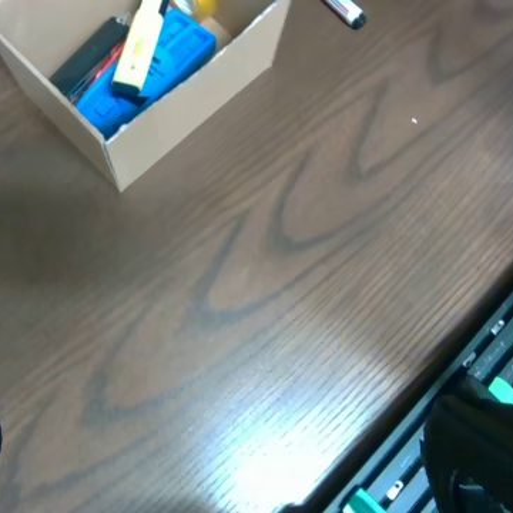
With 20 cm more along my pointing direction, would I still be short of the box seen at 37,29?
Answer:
Yep
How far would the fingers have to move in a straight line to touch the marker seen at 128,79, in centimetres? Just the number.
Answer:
34.5
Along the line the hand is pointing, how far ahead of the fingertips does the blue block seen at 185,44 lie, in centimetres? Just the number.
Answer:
38.6
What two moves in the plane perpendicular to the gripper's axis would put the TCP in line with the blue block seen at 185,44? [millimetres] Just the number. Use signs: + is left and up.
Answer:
[+19, +61]
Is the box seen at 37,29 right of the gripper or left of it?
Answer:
left
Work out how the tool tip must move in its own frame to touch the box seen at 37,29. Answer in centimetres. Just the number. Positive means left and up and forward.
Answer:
[+13.9, +7.4, +34.9]
